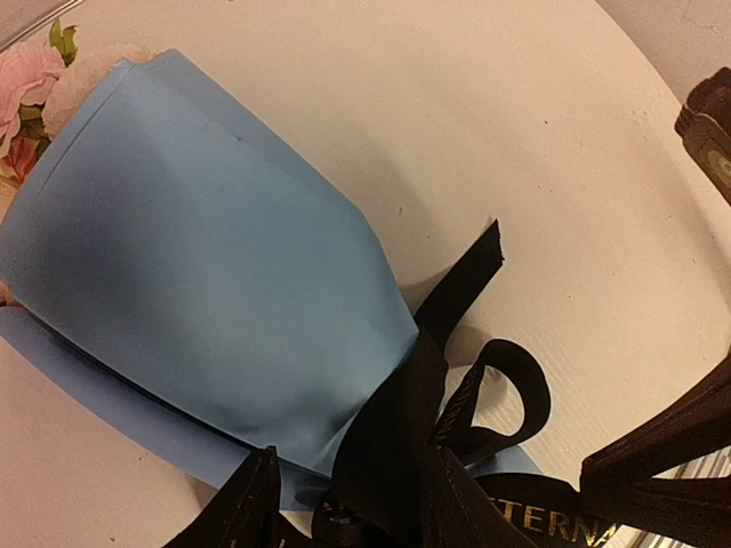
Q: depth of the surface at (97, 54)
[a] 6.2 centimeters [b] 13.6 centimeters
A: [b]
Q: What's the as-the-crow-flies distance from the surface at (97, 54) to the surface at (592, 276)?
[a] 8.4 centimeters [b] 17.3 centimeters [c] 35.9 centimeters
A: [c]
Q: i need the depth for the surface at (592, 276)
[a] 27.5 centimeters [b] 44.5 centimeters
A: [a]
Q: The surface at (503, 228) vs the surface at (305, 494): is the first one farther from the camera?
[a] No [b] Yes
A: [b]
